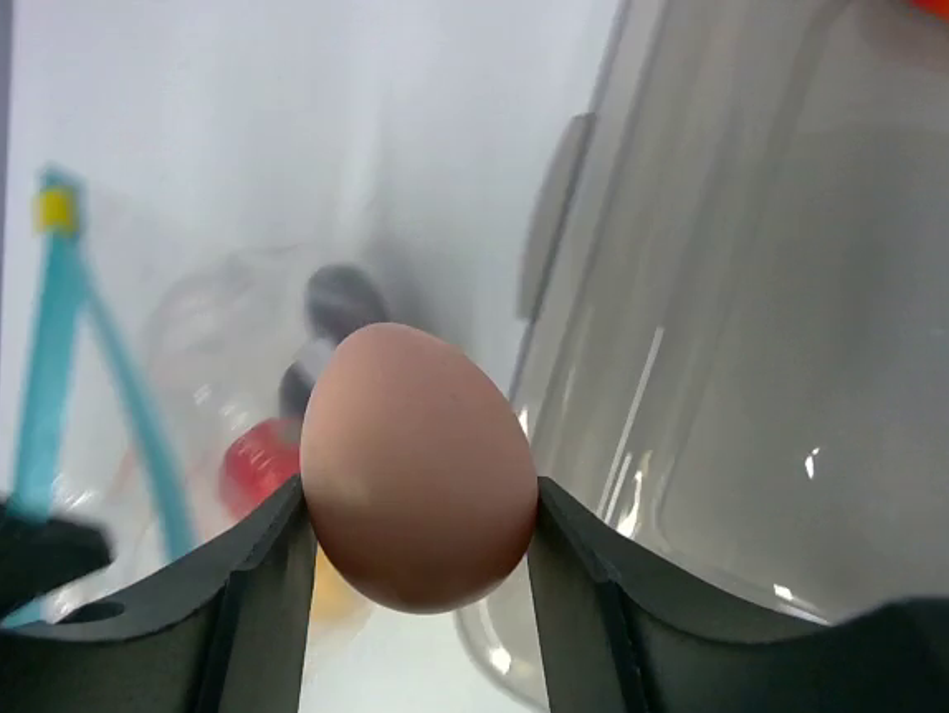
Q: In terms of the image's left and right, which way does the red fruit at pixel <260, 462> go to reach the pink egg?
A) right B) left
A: A
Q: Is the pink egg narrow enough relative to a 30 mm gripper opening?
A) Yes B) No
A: B
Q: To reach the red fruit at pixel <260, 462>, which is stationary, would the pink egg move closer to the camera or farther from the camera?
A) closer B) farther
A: B
